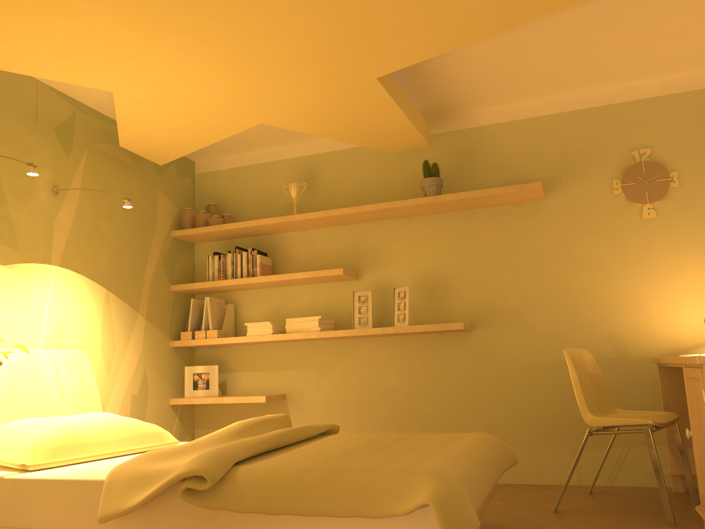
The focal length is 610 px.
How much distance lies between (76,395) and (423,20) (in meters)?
2.57

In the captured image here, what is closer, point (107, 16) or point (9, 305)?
point (107, 16)

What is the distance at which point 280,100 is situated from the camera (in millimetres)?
3265

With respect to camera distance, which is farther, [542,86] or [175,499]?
[542,86]

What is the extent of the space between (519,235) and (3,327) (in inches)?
118

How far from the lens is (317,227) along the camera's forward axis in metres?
4.37

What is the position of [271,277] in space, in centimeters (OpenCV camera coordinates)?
(-55, 9, 413)

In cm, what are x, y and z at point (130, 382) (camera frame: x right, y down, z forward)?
(-142, 76, 391)

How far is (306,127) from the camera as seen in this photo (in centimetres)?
364

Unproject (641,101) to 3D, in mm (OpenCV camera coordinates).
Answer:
(1788, -1008, 3780)

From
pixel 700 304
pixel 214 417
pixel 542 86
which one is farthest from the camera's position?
pixel 214 417

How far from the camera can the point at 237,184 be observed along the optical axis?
4690 millimetres

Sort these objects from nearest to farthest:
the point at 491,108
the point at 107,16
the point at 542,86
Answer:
the point at 107,16, the point at 542,86, the point at 491,108

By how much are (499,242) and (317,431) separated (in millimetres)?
1854

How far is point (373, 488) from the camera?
5.76 feet

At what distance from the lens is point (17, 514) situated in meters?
2.22

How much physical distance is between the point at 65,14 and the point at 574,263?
3.02 meters

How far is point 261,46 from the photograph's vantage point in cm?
271

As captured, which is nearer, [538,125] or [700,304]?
[700,304]

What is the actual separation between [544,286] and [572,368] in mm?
852

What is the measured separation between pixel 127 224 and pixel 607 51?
3.11 metres

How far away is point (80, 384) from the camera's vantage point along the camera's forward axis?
3326 millimetres

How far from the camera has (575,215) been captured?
381 centimetres
